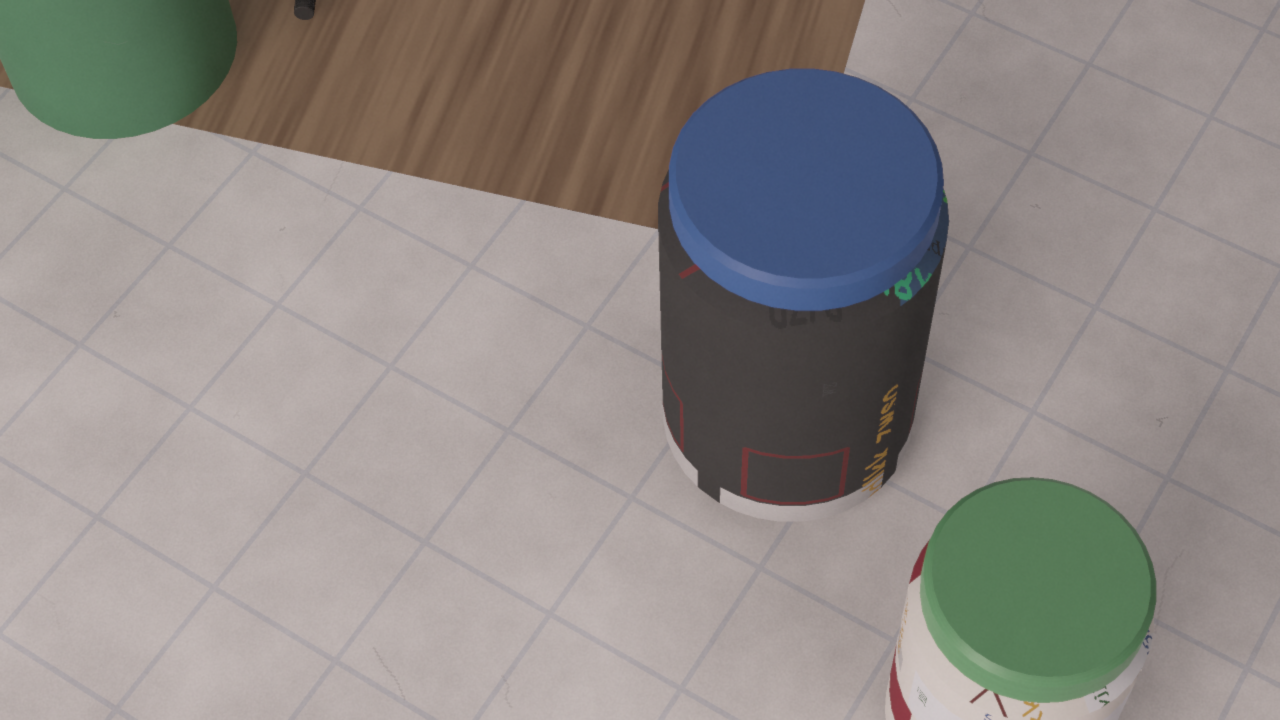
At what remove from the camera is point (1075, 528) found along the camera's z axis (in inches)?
21.79

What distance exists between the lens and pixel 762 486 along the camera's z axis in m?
0.649

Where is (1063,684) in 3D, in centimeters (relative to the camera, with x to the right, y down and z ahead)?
(11.1, 8.5, 53.2)

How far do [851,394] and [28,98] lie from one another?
349 mm

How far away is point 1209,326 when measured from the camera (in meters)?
0.710

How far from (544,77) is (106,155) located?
16.7 centimetres

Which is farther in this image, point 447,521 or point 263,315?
point 263,315

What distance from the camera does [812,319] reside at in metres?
0.568

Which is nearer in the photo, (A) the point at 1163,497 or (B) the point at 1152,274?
(A) the point at 1163,497

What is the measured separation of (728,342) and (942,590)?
0.315 feet

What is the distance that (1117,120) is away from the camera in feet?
2.489

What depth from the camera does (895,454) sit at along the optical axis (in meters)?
0.662

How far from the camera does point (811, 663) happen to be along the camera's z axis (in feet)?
2.122

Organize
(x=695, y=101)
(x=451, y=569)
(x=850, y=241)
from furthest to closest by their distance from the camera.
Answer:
(x=695, y=101) > (x=451, y=569) > (x=850, y=241)

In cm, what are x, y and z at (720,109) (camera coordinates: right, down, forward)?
(2.3, -7.2, 58.7)

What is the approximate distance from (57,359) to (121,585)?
0.094 metres

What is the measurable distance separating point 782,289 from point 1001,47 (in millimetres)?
262

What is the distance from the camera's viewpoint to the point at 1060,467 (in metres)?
0.682

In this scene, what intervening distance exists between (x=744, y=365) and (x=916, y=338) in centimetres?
5.4

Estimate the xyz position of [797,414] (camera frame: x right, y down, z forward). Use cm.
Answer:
(4.7, 1.6, 60.7)

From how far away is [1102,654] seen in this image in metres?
0.534

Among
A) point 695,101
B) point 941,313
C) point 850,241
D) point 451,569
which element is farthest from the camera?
point 695,101
